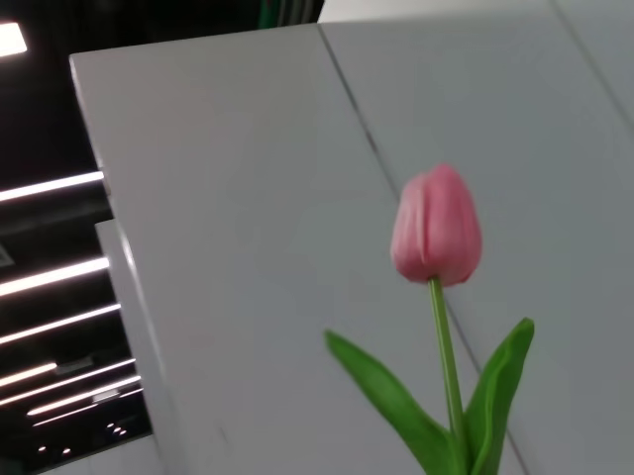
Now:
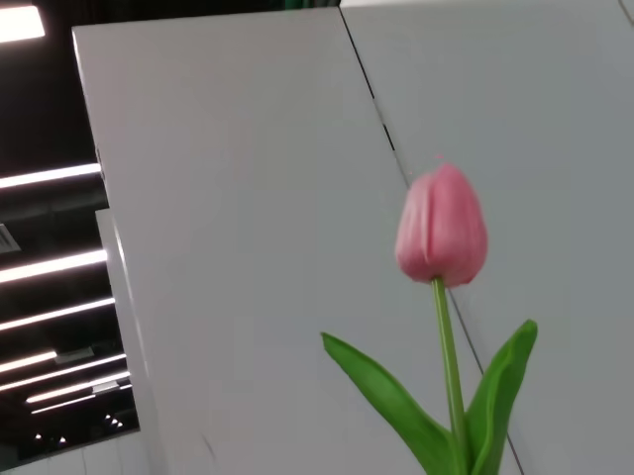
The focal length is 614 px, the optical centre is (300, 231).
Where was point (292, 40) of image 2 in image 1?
[277, 56]
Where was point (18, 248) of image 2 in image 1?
[12, 262]
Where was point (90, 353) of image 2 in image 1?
[89, 363]
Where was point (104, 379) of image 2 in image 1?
[104, 388]
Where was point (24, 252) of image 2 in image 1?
[18, 266]
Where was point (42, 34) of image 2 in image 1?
[24, 49]
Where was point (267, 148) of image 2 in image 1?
[260, 160]
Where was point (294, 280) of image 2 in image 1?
[292, 280]
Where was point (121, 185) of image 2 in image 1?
[127, 201]
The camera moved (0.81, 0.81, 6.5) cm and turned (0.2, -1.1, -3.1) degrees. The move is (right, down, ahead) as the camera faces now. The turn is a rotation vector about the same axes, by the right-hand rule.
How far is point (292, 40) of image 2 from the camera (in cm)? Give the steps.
Match in image 1: (277, 56)
Lens distortion: small
Without the rotation = (277, 56) rotated by (-0.2, 1.1, 3.1) degrees = (298, 58)
Parallax in y = 58 - 40 = 18 px
Pixels from centre = 58 - 231 = -173 px
Depth = (focal length × move down - pixels from centre × move ahead) / parallax = (614 × 0.81 - (-173) × 6.5) / 18 = (497.34 - (-1124.5)) / 18 = 1621.84 / 18 = 90.1 cm
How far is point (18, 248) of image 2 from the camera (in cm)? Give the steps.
Match in image 1: (12, 262)
Lens distortion: small
Without the rotation = (12, 262) rotated by (-0.2, 1.1, 3.1) degrees = (25, 249)
Parallax in x = 25 - 18 = 7 px, too small to triangulate
Estimated depth ≈ 343.1 cm
